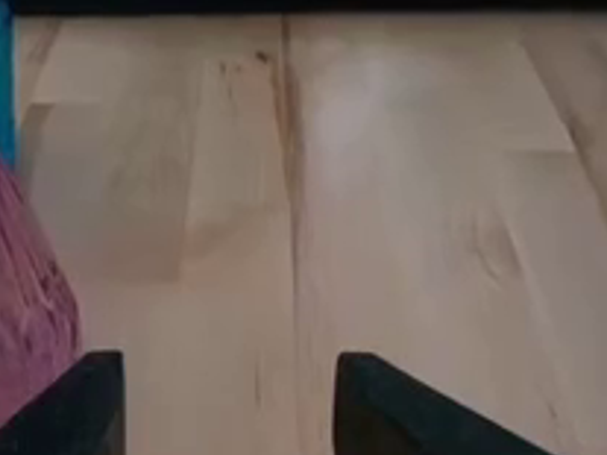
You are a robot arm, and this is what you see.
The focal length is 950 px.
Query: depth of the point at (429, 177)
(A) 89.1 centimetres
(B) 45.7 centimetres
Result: B
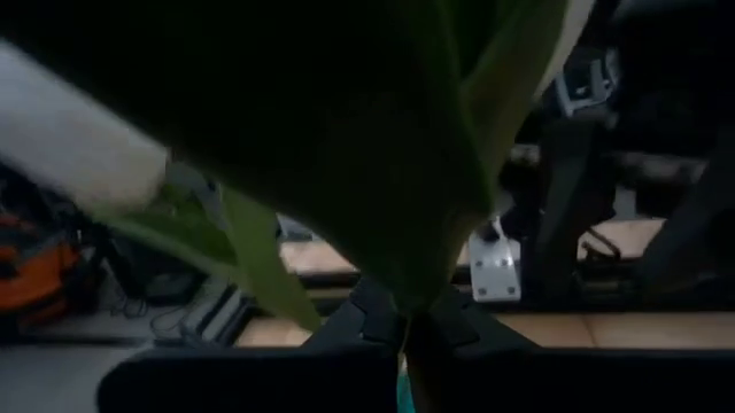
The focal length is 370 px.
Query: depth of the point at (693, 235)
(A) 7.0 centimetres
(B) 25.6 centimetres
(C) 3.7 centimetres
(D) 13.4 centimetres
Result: D
